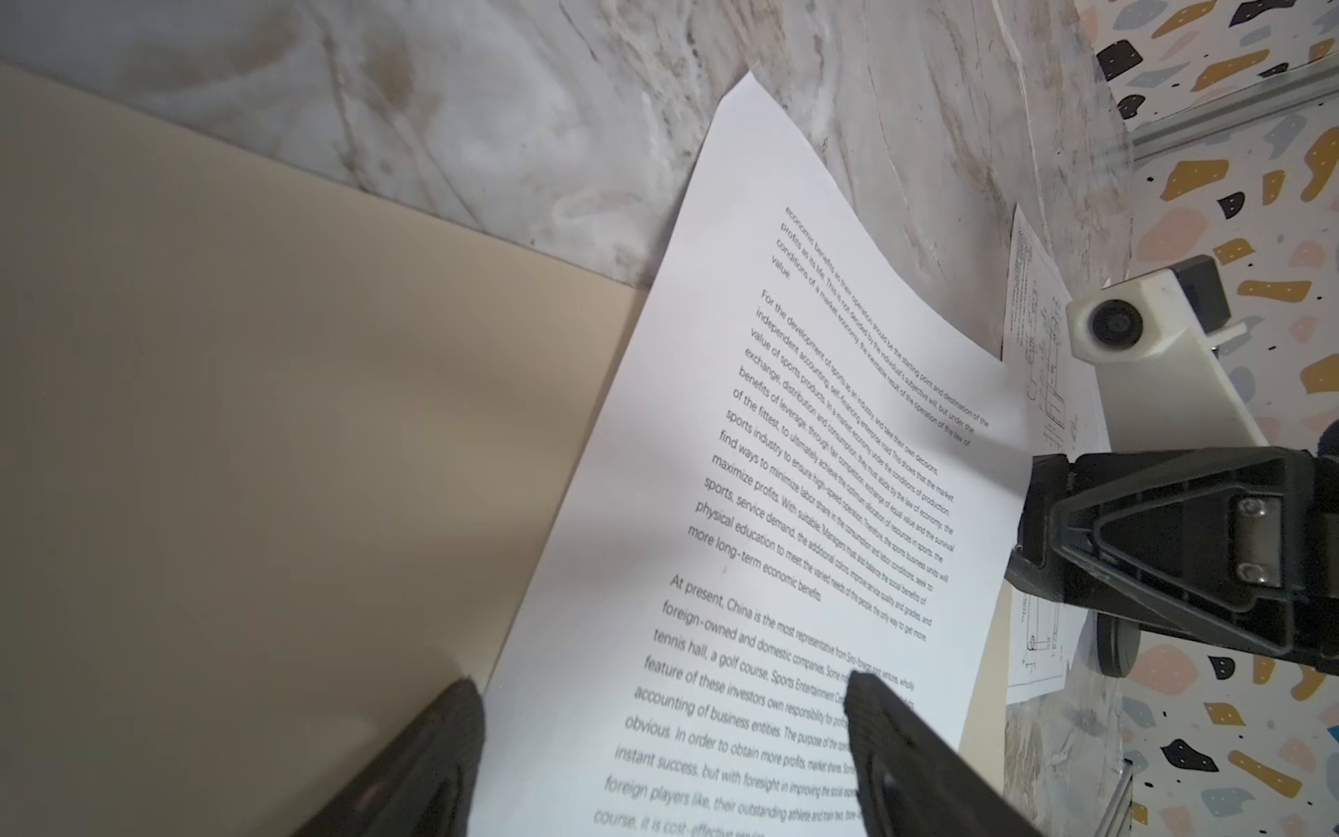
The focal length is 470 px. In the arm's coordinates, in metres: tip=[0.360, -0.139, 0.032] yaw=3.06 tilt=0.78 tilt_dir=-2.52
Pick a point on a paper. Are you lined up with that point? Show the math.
Paper: at (788, 521)
Going straight down, the gripper lands at: (594, 667)
Offset right in the picture ~ 0.070 m
Offset up in the picture ~ 0.027 m
Picture right, in the arm's axes = (cos(yaw), sin(yaw)) = (cos(3.06), sin(3.06)) = (-0.997, 0.082)
Picture up, in the arm's axes = (-sin(yaw), cos(yaw)) = (-0.082, -0.997)
Move = offset right * picture right + offset up * picture up = 0.070 * (-0.997, 0.082) + 0.027 * (-0.082, -0.997) = (-0.072, -0.021) m
New position = tip + move = (0.360, -0.139) + (-0.072, -0.021) = (0.288, -0.160) m
Distance to move = sqrt((-0.072)**2 + (-0.021)**2) = 0.075 m
Lined up (within 0.02 m)? 0.075 >= 0.02, so no
